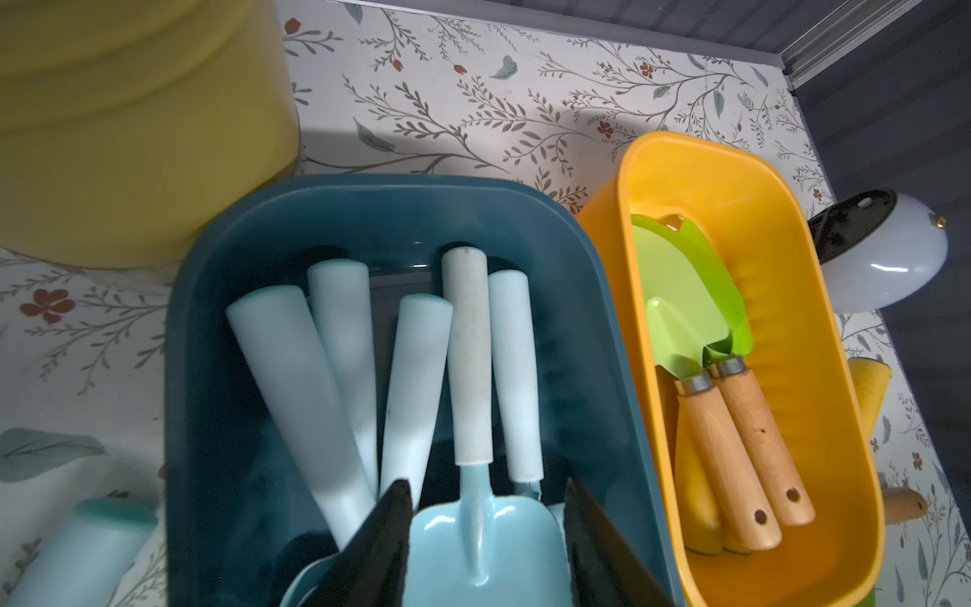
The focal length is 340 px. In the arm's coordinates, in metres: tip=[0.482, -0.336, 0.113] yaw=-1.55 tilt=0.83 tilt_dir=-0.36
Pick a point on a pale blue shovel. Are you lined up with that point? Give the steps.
Pale blue shovel: at (483, 530)
Going straight down, the gripper lands at: (433, 465)
Gap right in the picture ≈ 0.019 m
Gap up in the picture ≈ -0.022 m
Picture right, in the arm's axes = (cos(yaw), sin(yaw)) = (cos(-1.55), sin(-1.55)) = (0.021, -1.000)
Picture up, in the arm's axes = (-sin(yaw), cos(yaw)) = (1.000, 0.021)
Move = gap right × picture right + gap up × picture up = 0.019 × (0.021, -1.000) + (-0.022) × (1.000, 0.021) = (-0.022, -0.019) m
Goal = tip + move = (0.482, -0.336) + (-0.022, -0.019) = (0.460, -0.355) m
Length of the move = √((-0.022)² + (-0.019)²) = 0.029 m
Lined up (within 0.02 m)? 0.029 ≥ 0.02, so no
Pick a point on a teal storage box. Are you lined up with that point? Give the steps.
Teal storage box: at (368, 189)
Going straight down, the gripper lands at: (433, 465)
Gap right in the picture ≈ -0.038 m
Gap up in the picture ≈ 0.097 m
Picture right, in the arm's axes = (cos(yaw), sin(yaw)) = (cos(-1.55), sin(-1.55)) = (0.021, -1.000)
Picture up, in the arm's axes = (-sin(yaw), cos(yaw)) = (1.000, 0.021)
Move = gap right × picture right + gap up × picture up = -0.038 × (0.021, -1.000) + 0.097 × (1.000, 0.021) = (0.096, 0.040) m
Goal = tip + move = (0.482, -0.336) + (0.096, 0.040) = (0.578, -0.296) m
Length of the move = √(0.096² + 0.040²) = 0.104 m
Lined up (within 0.02 m)? 0.104 ≥ 0.02, so no
